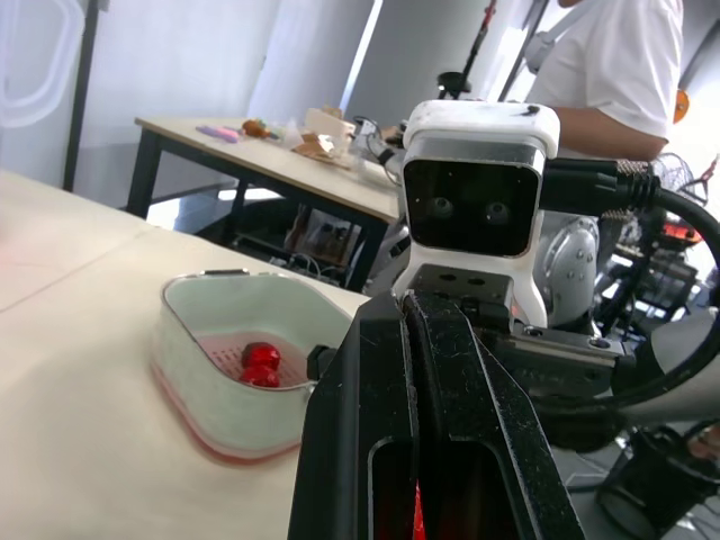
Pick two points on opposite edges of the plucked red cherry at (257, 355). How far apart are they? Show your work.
Actual span ≈ 3.3 cm
Edges: (242, 354), (280, 357)
Span in the image = √((280 - 242)² + (357 - 354)²) = 38 px
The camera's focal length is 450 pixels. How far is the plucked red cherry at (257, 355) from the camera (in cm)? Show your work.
Depth = focal length · actual span / span in the image = 450 · 3.3 / 38 = 39.1 cm
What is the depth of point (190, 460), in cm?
28.5
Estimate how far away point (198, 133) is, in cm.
121.0
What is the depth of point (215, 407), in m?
0.294
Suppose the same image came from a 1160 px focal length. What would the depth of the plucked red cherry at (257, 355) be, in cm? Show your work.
Depth = focal length · actual span / span in the image = 1160 · 3.3 / 38 = 100.7 cm
